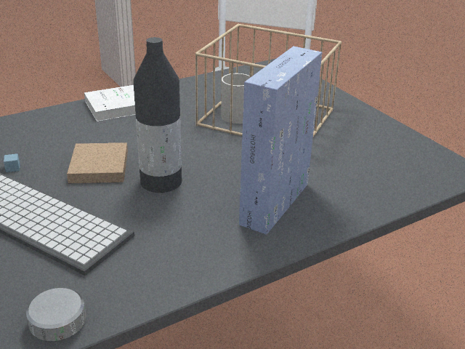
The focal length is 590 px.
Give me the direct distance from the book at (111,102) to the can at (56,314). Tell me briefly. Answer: Roughly 0.745 m.
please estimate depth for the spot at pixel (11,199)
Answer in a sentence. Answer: I'd estimate 1.154 m.
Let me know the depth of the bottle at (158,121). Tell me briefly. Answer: 1.128 m or so.
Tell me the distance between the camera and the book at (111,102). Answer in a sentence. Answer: The depth is 1.508 m.
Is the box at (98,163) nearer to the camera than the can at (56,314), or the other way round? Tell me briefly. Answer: The can, by the look of it.
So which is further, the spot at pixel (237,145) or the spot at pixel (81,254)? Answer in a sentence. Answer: The more distant is the spot at pixel (237,145).
